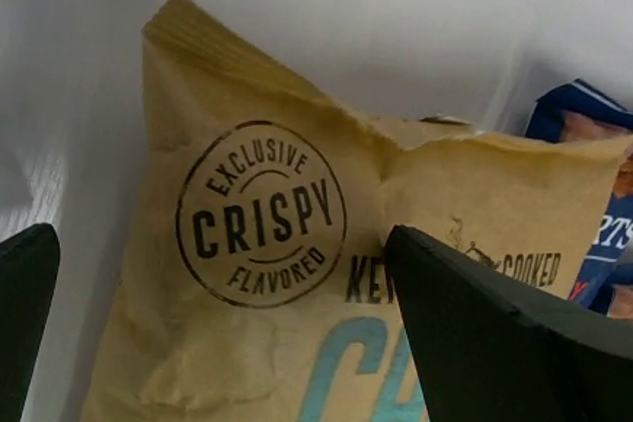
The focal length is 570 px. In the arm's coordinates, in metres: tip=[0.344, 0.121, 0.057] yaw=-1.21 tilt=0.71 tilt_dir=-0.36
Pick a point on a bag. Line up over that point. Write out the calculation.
Bag: at (255, 386)
Going straight down, the gripper lands at: (226, 239)
Offset right in the image ≈ -0.002 m
Offset up in the image ≈ -0.033 m
Image right, in the arm's axes = (cos(yaw), sin(yaw)) = (cos(-1.21), sin(-1.21)) = (0.353, -0.936)
Image up, in the arm's axes = (-sin(yaw), cos(yaw)) = (0.936, 0.353)
Move = offset right · image right + offset up · image up = -0.002 · (0.353, -0.936) + (-0.033) · (0.936, 0.353) = (-0.032, -0.010) m
Target = tip + move = (0.344, 0.121) + (-0.032, -0.010) = (0.312, 0.111) m
Length of the move = √((-0.032)² + (-0.010)²) = 0.034 m
Lined up already (within 0.02 m)? 0.034 ≥ 0.02, so no
